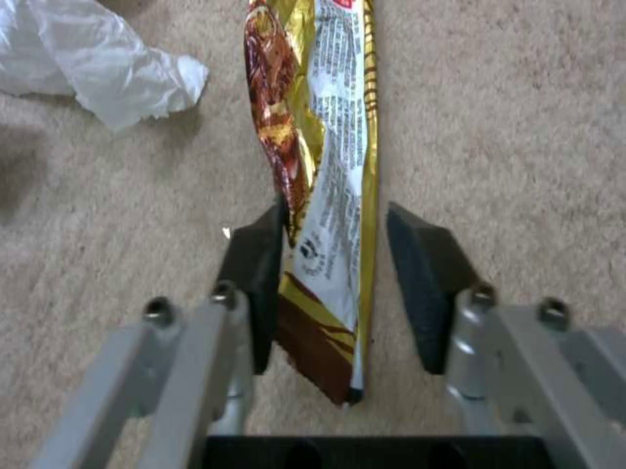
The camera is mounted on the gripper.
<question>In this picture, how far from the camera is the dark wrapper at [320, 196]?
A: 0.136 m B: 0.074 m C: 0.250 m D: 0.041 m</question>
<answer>A</answer>
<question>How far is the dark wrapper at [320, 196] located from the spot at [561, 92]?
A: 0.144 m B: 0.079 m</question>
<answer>A</answer>
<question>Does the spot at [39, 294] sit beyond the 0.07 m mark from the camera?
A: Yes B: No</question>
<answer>A</answer>
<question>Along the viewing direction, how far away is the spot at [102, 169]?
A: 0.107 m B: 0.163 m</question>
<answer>B</answer>
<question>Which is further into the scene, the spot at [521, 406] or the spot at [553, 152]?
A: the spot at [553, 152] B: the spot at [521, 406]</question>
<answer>A</answer>
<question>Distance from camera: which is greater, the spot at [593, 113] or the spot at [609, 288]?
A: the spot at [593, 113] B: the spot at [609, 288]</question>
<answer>A</answer>
